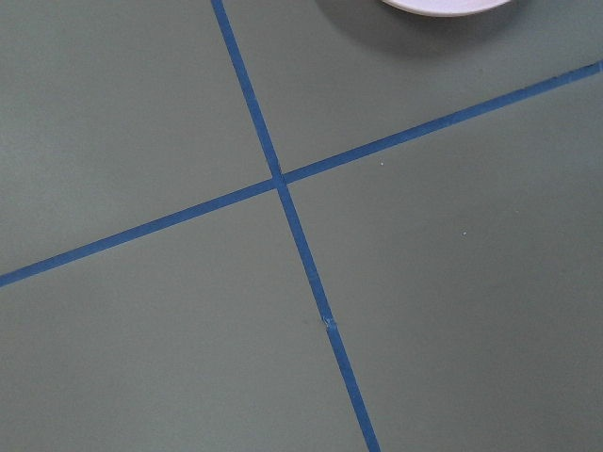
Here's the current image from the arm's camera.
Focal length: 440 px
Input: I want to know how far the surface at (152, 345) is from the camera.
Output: Somewhere near 40 centimetres.
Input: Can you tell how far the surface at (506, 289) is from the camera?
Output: 39 centimetres, roughly.
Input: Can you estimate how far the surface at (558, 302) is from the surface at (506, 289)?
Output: Around 5 centimetres, point to point.
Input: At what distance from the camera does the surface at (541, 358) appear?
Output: I'd estimate 38 centimetres.
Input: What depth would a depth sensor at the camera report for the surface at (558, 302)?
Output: 38 centimetres or so.
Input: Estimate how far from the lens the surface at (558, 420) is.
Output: 38 centimetres from the camera.
